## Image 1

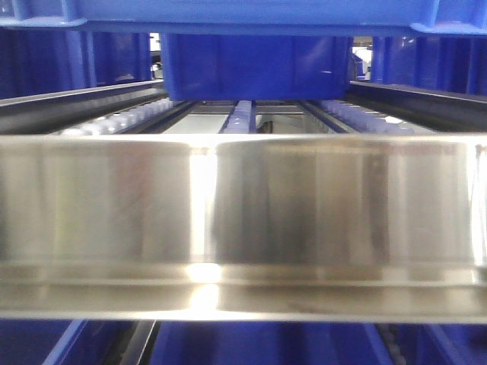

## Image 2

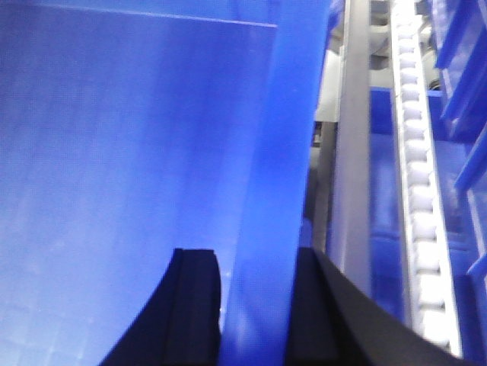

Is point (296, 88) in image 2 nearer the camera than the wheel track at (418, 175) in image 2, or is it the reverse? Point (296, 88) in image 2.
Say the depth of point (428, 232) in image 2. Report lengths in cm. Approximately 40.2 centimeters.
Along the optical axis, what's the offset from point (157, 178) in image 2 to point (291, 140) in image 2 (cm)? Approximately -13.4 centimeters.
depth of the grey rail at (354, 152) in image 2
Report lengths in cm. Approximately 39.7 centimeters.
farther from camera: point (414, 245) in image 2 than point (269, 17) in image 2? Yes.
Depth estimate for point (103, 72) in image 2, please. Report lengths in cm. Approximately 30.3 centimeters.
